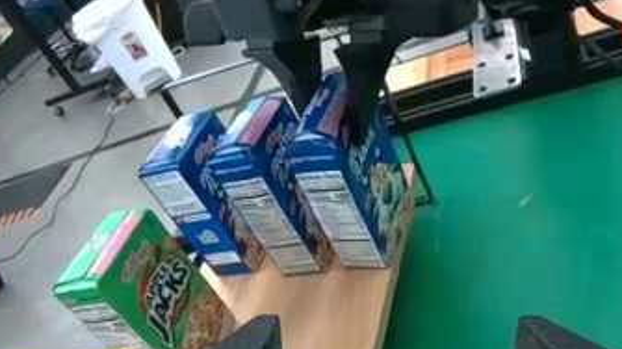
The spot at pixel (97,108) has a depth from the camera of 417.6 cm.
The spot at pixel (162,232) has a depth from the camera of 42.4 cm.
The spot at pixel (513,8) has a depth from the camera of 57.0 cm.
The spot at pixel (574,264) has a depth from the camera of 42.4 cm.
